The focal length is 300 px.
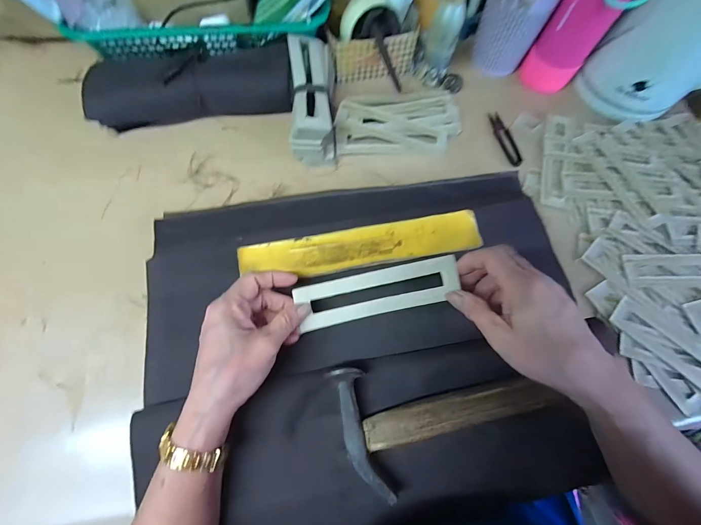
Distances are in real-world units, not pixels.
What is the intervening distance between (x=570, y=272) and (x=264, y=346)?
0.38 m

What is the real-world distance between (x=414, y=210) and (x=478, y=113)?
22.6cm

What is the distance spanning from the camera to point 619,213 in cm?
40.1

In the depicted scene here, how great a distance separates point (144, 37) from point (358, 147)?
0.32m

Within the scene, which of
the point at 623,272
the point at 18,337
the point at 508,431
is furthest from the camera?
the point at 623,272

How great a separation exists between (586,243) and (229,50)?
1.806 ft

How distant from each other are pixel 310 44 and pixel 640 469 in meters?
0.55

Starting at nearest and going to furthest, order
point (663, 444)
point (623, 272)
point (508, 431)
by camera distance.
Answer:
point (663, 444) < point (508, 431) < point (623, 272)

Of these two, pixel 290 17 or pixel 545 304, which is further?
pixel 290 17

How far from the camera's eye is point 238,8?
43.9cm

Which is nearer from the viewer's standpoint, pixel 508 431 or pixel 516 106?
pixel 508 431

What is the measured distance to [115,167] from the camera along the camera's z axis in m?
0.41

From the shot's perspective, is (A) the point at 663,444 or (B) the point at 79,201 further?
(B) the point at 79,201

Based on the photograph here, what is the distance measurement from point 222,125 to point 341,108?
0.17 m

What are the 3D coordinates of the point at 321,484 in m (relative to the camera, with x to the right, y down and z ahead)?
(-0.025, 0.197, 0.267)

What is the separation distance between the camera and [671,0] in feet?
1.18

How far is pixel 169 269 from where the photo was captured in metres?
0.33

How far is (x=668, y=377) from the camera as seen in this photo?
0.34m

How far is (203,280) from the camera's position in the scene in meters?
0.34

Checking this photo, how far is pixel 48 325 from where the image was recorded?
0.34 m

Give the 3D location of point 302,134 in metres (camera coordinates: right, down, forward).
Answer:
(-0.060, -0.157, 0.371)

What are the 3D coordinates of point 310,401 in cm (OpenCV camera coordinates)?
(-3.8, 13.5, 29.2)

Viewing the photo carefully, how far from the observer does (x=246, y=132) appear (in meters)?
0.43
